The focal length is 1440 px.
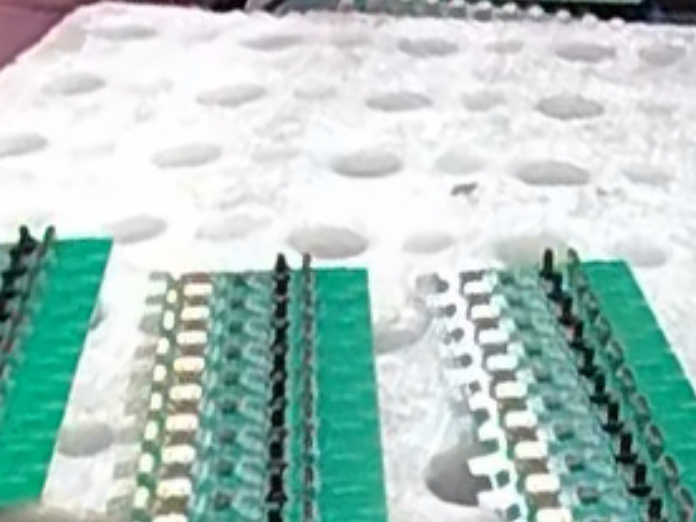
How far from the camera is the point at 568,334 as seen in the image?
1.378 feet

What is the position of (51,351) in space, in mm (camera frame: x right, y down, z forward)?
(-86, 27, 437)

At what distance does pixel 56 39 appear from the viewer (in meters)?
0.68

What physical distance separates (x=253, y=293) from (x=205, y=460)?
8.2 centimetres

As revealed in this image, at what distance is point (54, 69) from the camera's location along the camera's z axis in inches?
25.89

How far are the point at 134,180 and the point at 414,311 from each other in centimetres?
14.6

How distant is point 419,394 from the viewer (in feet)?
1.33

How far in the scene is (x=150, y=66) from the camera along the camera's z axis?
646mm

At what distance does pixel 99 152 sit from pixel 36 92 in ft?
0.27

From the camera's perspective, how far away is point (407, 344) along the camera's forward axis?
0.43 meters

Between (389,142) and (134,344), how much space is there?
16.6cm

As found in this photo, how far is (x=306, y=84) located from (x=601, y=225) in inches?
6.77

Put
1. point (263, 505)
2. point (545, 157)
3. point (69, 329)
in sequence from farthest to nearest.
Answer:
point (545, 157) > point (69, 329) > point (263, 505)

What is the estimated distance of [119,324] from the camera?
44.9 cm

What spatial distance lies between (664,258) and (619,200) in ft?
0.14

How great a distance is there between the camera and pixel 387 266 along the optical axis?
0.48 meters

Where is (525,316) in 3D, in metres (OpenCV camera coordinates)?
(0.054, 0.017, 0.434)

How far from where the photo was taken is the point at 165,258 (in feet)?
1.58

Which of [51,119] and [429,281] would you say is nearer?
[429,281]

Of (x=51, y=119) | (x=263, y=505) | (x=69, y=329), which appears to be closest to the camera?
(x=263, y=505)

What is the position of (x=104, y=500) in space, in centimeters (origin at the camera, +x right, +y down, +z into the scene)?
(-6.1, 6.1, 37.4)

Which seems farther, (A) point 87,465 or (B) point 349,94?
(B) point 349,94

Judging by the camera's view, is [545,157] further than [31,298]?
Yes
